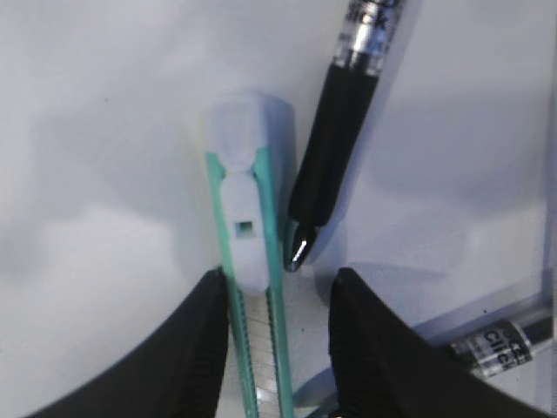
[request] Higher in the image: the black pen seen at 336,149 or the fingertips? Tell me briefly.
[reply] In the image, the black pen seen at 336,149 appears higher than the fingertips.
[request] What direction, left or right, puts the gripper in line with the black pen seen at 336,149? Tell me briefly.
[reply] Confirmed: right.
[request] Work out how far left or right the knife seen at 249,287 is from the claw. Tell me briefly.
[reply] My estimate is 0.7 centimeters to the left.
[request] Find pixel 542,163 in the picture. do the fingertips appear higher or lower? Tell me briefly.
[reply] The fingertips are lower in the picture.
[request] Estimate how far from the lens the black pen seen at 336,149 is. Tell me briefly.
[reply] Estimated at 10.3 centimeters.
